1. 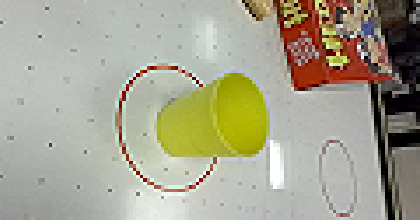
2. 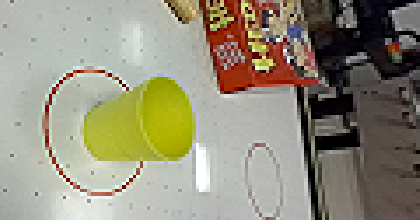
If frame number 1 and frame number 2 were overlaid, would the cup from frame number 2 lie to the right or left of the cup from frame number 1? left
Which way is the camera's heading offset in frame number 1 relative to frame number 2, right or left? left
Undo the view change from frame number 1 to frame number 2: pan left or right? left
